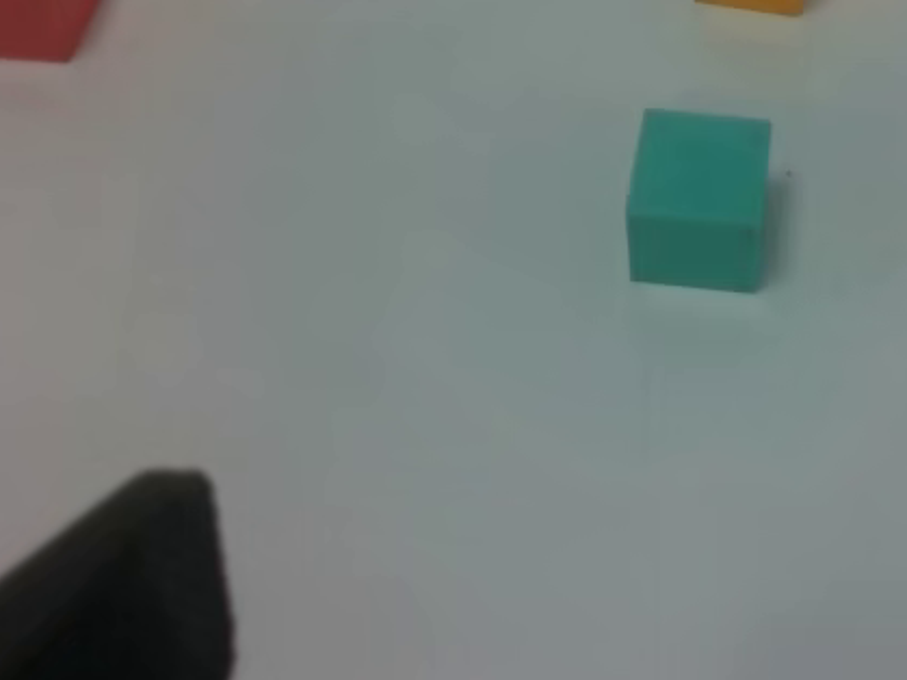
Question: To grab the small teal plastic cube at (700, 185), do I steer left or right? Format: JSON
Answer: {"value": "right"}

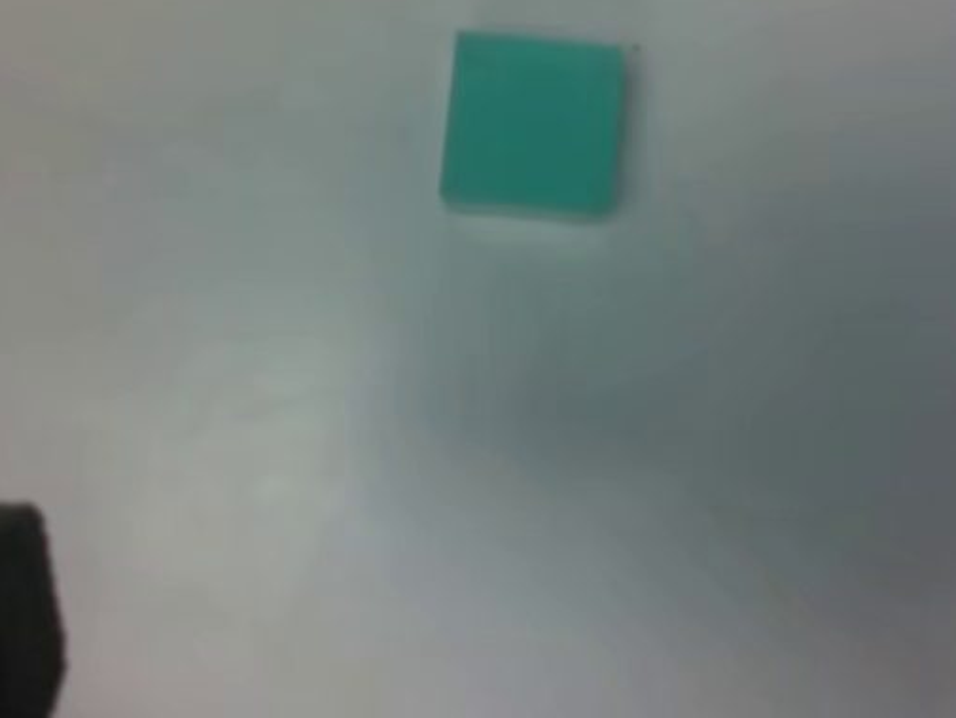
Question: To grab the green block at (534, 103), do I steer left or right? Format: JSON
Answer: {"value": "right"}

